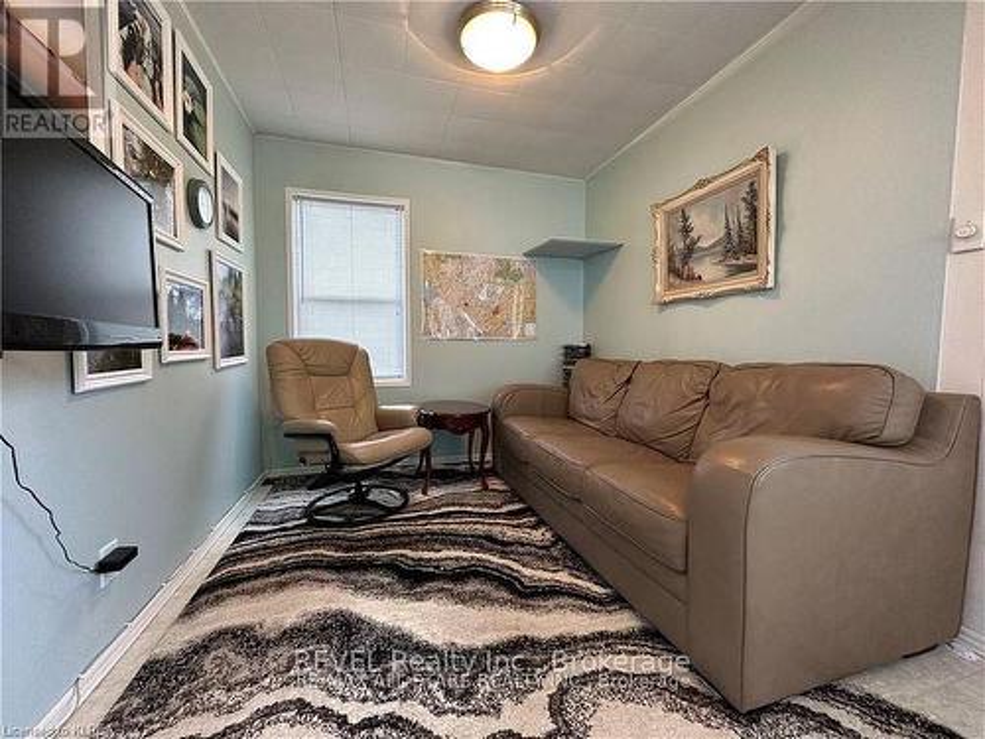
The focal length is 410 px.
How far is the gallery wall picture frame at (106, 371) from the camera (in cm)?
126.8
